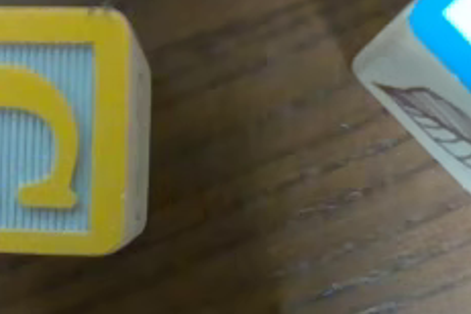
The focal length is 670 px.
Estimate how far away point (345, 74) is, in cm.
10.6
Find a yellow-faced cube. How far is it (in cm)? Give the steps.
Pixel: (17, 80)
Endpoints: (18, 9), (18, 251)
Apparent span = 251 - 9 = 242 px
True span ≈ 2.9 cm
Depth = focal length * true span / apparent span = 670 * 2.9 / 242 = 8.0 cm
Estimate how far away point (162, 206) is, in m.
0.108
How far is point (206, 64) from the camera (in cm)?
10.8
